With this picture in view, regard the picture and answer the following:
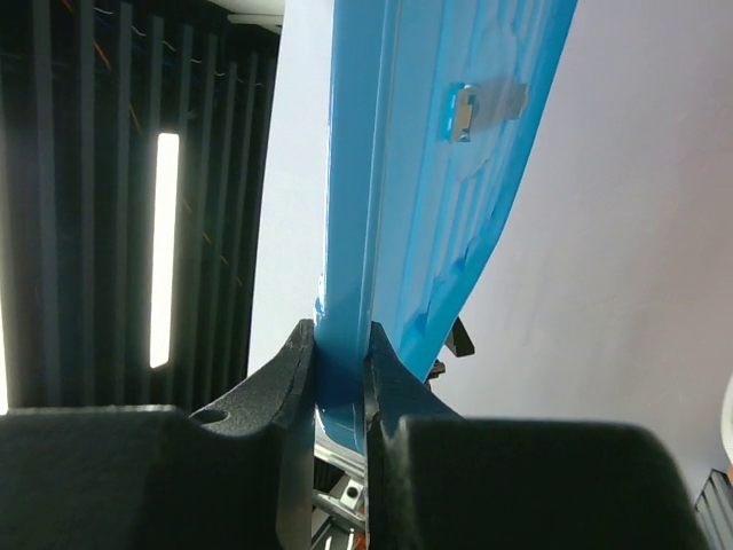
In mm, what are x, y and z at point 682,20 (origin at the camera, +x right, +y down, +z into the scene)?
(439, -347, 608)

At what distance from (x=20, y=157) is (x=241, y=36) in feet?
4.393

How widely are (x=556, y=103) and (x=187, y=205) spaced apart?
2.204 m

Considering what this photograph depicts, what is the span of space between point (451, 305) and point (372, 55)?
7.65 inches

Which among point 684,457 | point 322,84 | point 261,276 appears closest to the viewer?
point 684,457

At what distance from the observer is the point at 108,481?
30mm

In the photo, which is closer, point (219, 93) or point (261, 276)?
point (261, 276)

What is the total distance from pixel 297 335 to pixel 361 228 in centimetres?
4.0

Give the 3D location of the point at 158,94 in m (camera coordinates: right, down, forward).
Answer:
(-0.933, -0.809, 2.014)

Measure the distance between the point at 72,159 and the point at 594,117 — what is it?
1.897 meters

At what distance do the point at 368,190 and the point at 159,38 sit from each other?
2.256m

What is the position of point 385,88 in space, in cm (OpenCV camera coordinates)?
(0.5, -3.9, 9.5)

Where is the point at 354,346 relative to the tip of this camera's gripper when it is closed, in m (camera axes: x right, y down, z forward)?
(0.004, 0.000, -0.030)

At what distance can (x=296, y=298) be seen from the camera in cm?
102.2

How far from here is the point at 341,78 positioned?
0.309ft

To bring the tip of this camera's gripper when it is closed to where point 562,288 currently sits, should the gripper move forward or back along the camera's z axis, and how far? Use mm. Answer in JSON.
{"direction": "forward", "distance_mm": 591}

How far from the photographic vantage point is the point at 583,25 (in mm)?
659

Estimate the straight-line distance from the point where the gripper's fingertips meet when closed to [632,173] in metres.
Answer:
0.681

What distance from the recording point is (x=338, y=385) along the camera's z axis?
0.125m

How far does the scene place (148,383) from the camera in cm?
256.7

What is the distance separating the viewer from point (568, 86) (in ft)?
2.239

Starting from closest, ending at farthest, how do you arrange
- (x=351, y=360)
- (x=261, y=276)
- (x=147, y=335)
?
(x=351, y=360) → (x=261, y=276) → (x=147, y=335)

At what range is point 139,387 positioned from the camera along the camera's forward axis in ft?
8.317

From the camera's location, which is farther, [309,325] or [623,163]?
[623,163]

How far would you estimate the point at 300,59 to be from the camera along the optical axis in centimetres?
89.6

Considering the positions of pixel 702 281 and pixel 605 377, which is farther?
pixel 605 377

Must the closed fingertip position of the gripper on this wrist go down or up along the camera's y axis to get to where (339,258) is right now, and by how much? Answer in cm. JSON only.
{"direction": "up", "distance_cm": 2.3}
